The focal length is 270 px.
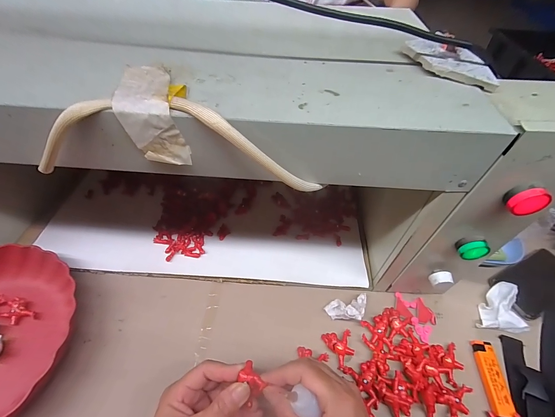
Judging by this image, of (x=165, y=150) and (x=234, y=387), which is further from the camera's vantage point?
(x=234, y=387)

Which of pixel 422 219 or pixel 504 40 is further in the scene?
pixel 504 40

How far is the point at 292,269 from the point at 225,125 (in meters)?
0.27

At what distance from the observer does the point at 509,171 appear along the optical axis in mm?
212

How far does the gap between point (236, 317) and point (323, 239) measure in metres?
0.18

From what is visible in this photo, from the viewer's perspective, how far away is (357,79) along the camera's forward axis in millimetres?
233

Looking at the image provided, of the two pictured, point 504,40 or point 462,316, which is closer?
point 462,316

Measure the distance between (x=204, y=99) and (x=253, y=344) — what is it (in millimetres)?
318

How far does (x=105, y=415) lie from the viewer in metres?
0.33

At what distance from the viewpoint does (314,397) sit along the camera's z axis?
0.23 meters

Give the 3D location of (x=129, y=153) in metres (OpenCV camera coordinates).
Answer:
(-0.125, -0.046, 0.225)

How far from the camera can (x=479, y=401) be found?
1.040 feet

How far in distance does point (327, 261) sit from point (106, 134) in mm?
327

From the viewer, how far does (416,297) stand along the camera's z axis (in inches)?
15.50

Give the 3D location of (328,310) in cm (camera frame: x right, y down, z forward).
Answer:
(7.2, 14.2, 37.5)

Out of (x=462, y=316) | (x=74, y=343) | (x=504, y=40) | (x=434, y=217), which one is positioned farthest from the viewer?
(x=504, y=40)

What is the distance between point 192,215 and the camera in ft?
1.48

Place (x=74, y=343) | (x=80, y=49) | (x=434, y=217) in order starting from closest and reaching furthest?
(x=434, y=217), (x=74, y=343), (x=80, y=49)

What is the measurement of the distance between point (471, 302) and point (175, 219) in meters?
0.48

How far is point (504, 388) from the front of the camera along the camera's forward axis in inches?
12.42

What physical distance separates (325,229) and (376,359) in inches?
7.77

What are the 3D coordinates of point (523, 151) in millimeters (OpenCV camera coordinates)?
(182, -42, 198)

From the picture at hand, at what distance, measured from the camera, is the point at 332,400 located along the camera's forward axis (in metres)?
0.22
